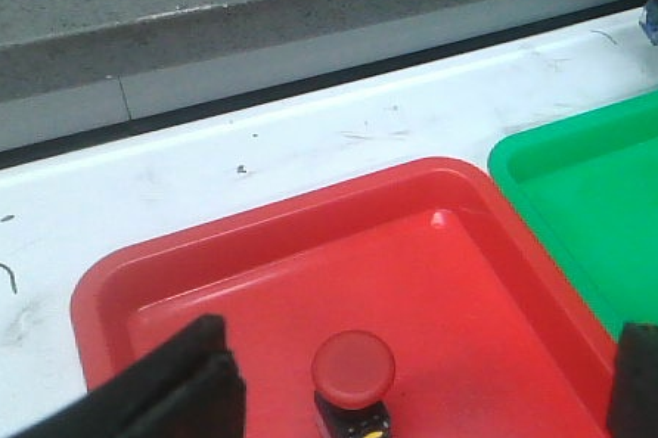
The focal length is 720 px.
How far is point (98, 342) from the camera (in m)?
0.378
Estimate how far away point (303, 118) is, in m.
0.550
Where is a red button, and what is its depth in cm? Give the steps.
Pixel: (354, 363)
Opposite edges: (312, 370), (394, 370)
Span in the image = 394 - 312 = 82 px
Physical span ≈ 3.7 cm
Depth = focal length · physical span / span in the image = 720 · 3.7 / 82 = 32.5 cm
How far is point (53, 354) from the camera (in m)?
0.403
